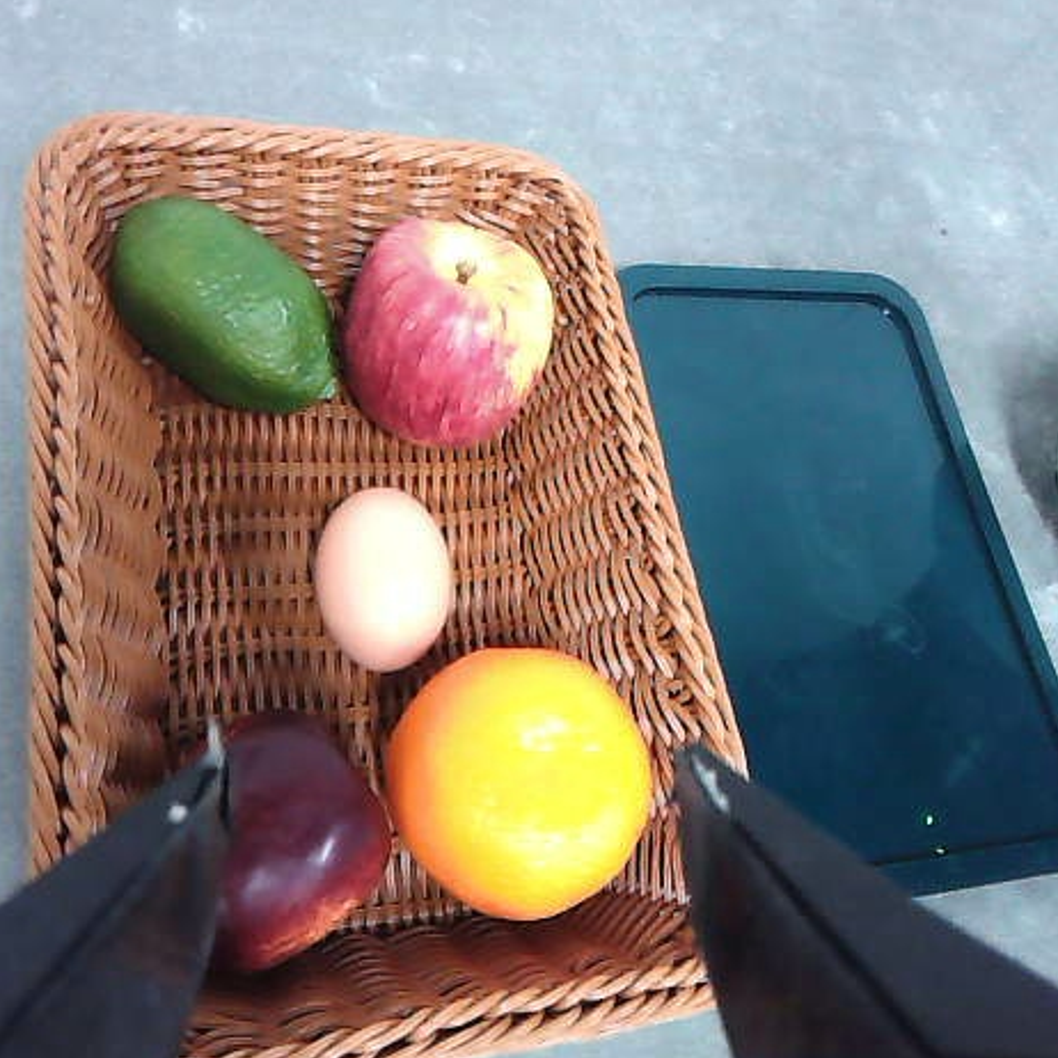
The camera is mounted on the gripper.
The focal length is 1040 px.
Question: In a 1x2 grid whose cells are indexed by increasing x, which cell contains the basket at (177,507), column 1 or column 0?
Answer: Column 0

Question: Which side edge, left or right, could the basket at (177,507) reach with the shorter sideways trip?
Answer: Left

